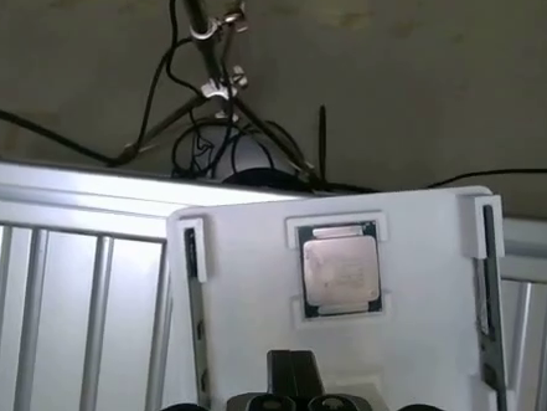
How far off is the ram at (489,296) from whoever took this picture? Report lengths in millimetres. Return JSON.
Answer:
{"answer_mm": 282}
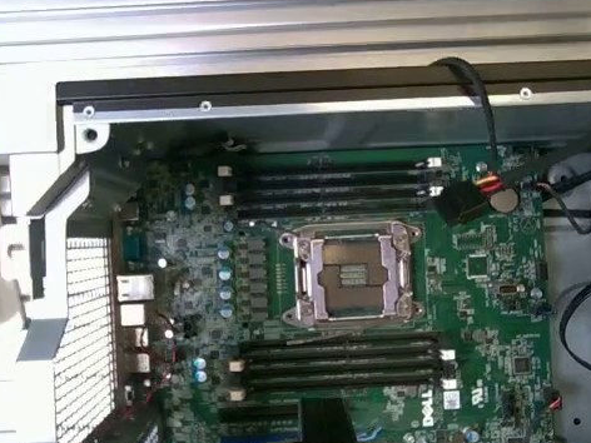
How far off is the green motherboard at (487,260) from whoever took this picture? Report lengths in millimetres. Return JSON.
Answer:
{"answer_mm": 364}
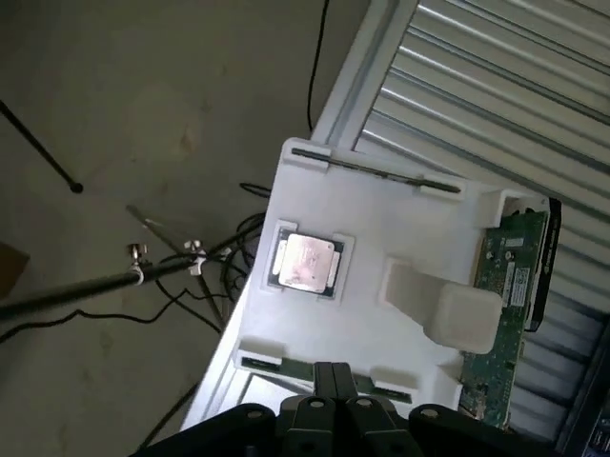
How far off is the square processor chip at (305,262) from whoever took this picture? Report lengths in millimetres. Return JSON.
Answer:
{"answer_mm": 297}
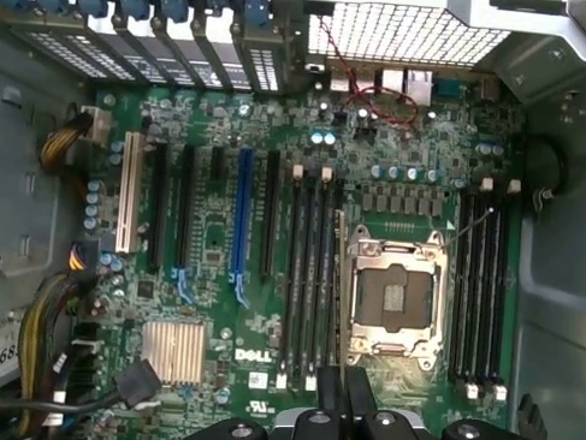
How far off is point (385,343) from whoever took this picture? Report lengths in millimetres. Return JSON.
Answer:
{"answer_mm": 349}
